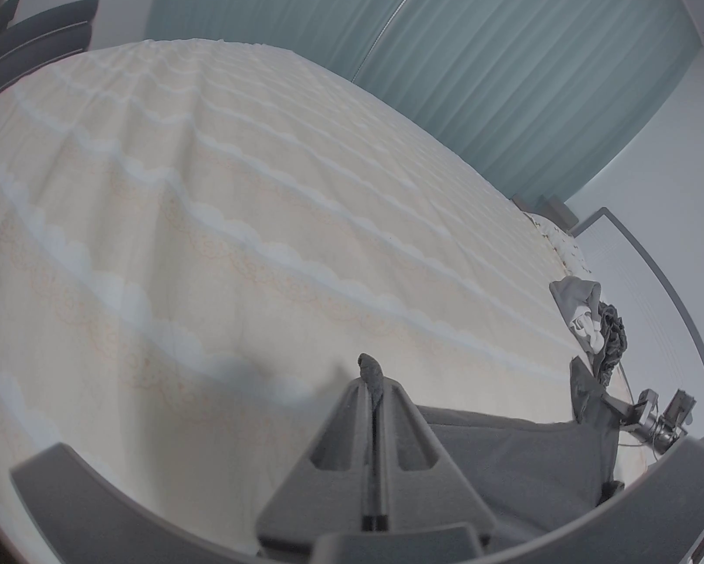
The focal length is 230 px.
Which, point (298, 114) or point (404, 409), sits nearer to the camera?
point (404, 409)

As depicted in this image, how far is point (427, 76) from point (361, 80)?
35.9cm

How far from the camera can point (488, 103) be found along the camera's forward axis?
35.84 inches

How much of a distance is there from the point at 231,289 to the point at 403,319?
0.118 metres

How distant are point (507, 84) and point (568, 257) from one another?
3.275ft

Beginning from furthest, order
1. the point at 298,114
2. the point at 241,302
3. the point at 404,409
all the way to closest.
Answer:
the point at 298,114 > the point at 241,302 > the point at 404,409

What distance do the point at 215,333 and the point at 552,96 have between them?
1.757 m

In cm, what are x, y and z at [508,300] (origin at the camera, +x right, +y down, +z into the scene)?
(22.7, 3.0, 28.7)

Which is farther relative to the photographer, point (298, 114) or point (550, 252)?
point (550, 252)

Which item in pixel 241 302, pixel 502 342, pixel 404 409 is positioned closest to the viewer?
pixel 404 409

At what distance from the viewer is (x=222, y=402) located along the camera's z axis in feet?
0.285

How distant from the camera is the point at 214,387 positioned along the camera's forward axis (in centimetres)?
8.9

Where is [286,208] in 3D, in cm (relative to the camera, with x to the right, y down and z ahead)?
(-5.2, -5.7, 16.9)

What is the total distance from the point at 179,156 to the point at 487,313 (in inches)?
13.16

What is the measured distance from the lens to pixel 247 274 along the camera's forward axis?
0.126 meters

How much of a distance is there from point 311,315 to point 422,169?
1.361 feet

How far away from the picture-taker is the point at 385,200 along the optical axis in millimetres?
256

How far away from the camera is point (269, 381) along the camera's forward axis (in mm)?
103

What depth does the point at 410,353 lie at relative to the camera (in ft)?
0.502

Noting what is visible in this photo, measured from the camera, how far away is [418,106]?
1008 millimetres

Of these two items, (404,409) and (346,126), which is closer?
(404,409)

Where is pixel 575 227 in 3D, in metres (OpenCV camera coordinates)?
(1.479, -0.340, 1.055)

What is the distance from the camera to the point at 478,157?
1.163 m
